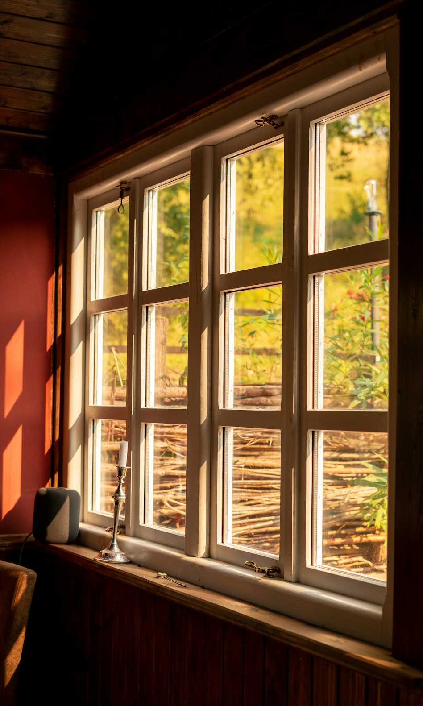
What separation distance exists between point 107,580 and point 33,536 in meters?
0.63

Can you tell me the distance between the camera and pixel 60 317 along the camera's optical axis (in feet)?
10.9

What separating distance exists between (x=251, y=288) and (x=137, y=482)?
950 millimetres

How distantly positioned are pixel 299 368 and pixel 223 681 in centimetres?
90

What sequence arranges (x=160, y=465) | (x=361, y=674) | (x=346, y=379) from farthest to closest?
(x=160, y=465) > (x=346, y=379) > (x=361, y=674)

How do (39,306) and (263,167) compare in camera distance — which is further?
(39,306)

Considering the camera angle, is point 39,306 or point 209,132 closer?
point 209,132

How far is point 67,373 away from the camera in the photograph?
327cm

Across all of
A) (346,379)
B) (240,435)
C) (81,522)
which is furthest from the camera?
(81,522)

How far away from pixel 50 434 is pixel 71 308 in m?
0.57

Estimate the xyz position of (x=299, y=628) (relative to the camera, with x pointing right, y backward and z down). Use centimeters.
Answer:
(22, -182, 67)

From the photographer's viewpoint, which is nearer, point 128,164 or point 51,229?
point 128,164

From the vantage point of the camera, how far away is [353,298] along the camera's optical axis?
1904 mm

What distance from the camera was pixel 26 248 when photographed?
3.30m

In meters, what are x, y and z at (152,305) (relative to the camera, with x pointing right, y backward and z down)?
(-0.22, -2.77, -0.18)

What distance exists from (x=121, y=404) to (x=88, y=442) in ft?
1.05

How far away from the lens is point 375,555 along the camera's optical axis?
179cm

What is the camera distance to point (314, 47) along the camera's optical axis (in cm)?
190

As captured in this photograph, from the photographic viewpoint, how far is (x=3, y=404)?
321 centimetres

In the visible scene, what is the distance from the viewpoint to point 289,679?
6.02 feet

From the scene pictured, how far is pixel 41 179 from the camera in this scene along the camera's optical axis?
3339mm

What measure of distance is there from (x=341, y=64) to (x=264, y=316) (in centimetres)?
72

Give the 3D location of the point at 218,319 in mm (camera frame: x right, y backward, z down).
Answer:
(24, -2388, -108)
